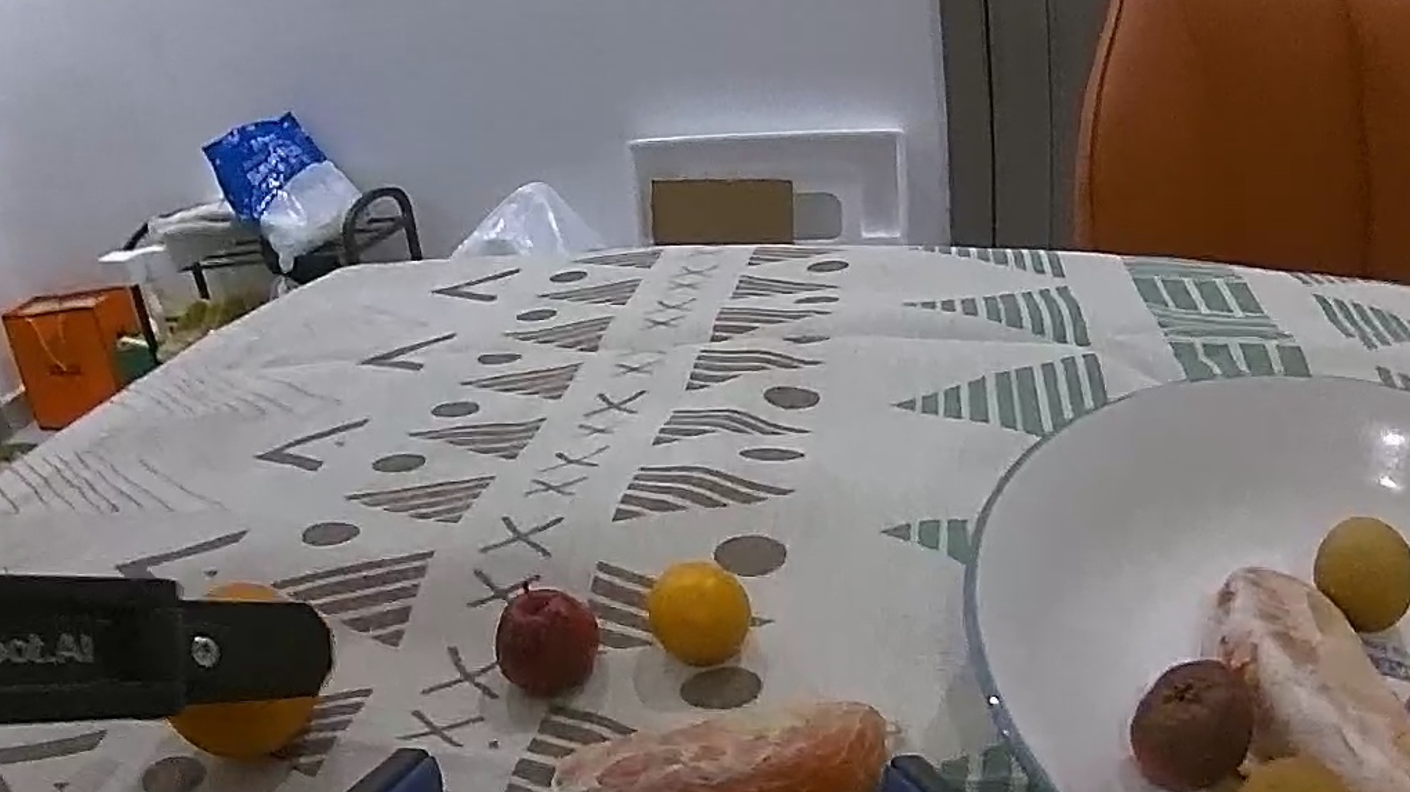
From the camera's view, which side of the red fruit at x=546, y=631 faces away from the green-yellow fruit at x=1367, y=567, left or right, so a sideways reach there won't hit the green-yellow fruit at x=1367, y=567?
left
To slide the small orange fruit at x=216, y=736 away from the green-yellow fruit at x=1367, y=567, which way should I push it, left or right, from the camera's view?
left
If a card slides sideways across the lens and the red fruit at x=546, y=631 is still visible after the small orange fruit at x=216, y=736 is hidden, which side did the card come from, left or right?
left
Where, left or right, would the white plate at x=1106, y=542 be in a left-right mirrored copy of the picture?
left
